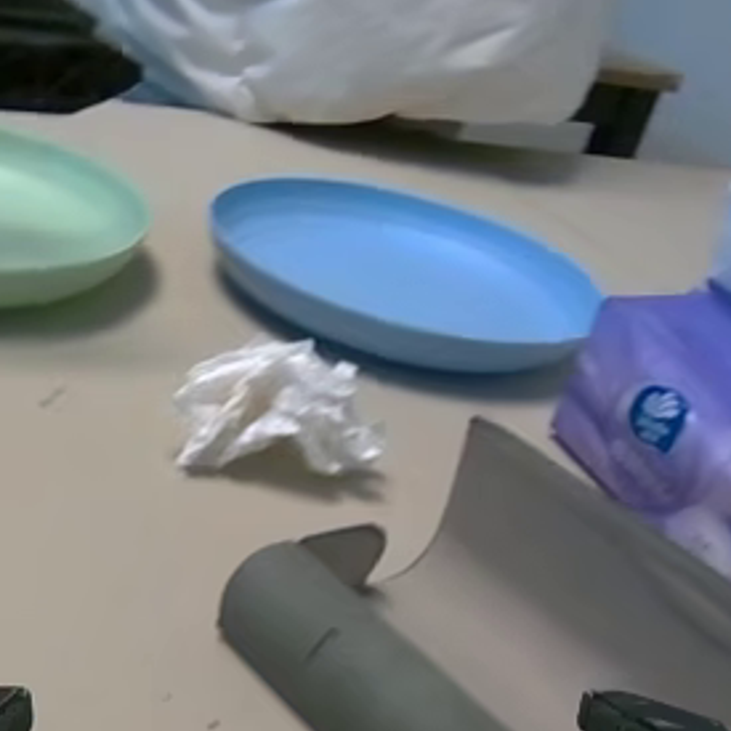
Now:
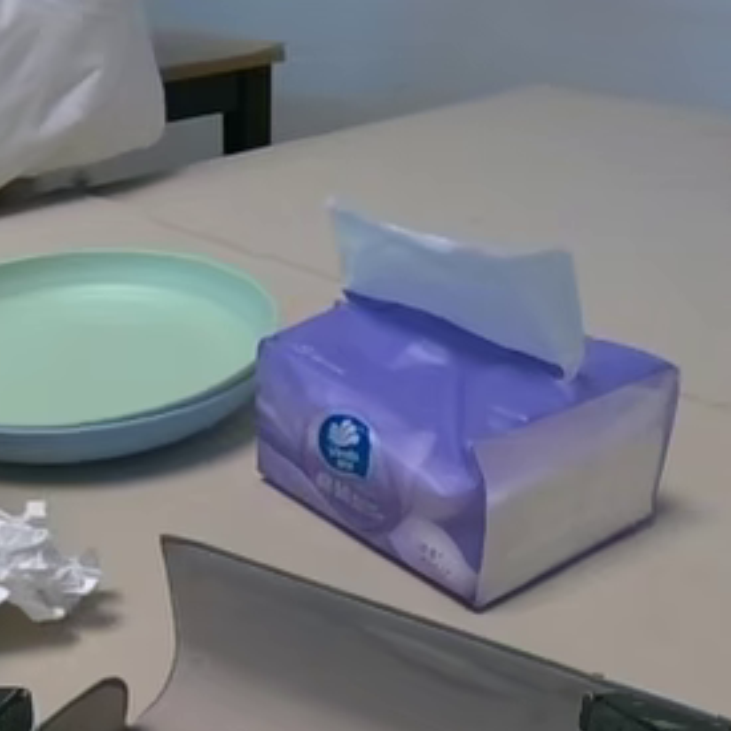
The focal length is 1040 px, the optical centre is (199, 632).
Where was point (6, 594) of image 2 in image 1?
[297, 429]
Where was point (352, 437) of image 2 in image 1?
[669, 410]
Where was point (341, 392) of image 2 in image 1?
[674, 366]
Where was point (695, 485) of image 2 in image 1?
out of view
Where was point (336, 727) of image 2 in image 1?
[568, 652]
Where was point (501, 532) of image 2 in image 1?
out of view
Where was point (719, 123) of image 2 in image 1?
out of view
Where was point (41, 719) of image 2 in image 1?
[287, 550]
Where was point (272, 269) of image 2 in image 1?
[612, 267]
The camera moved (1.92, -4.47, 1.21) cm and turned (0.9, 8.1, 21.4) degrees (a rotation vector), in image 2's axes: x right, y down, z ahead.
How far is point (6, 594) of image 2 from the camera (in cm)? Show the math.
Same point in image 1: (297, 429)
Lens distortion: small
With the camera's turn undone = (297, 429) rotated by (-0.9, -8.1, -21.4) degrees = (75, 451)
Shift in y = 451 − 594 = -143 px
Pixels from centre = 451 − 632 = -181 px
Depth = (focal length × move down − pixels from centre × move ahead) / shift = (1040 × (-4.47) − (-181) × 1.21) / (-143) = (-4648.8 − (-219.01)) / (-143) = -4429.79 / (-143) = 31.0 cm
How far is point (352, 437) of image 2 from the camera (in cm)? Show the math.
Same point in image 1: (669, 410)
Lens distortion: small
With the camera's turn undone = (669, 410) rotated by (-0.9, -8.1, -21.4) degrees = (401, 314)
Shift in y = 314 − 437 = -123 px
Pixels from centre = 314 − 632 = -318 px
Depth = (focal length × move down − pixels from centre × move ahead) / shift = (1040 × (-4.47) − (-318) × 1.21) / (-123) = (-4648.8 − (-384.78)) / (-123) = -4264.02 / (-123) = 34.7 cm
